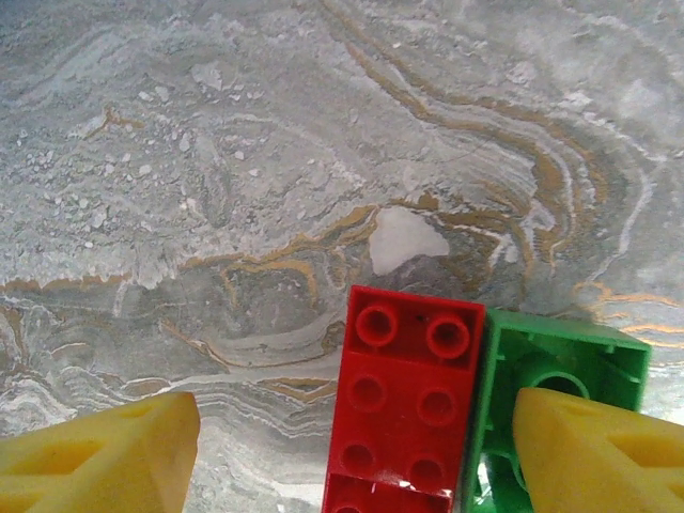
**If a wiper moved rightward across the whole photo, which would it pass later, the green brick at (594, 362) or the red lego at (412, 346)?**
the green brick

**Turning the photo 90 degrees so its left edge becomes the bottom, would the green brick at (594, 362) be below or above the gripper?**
above

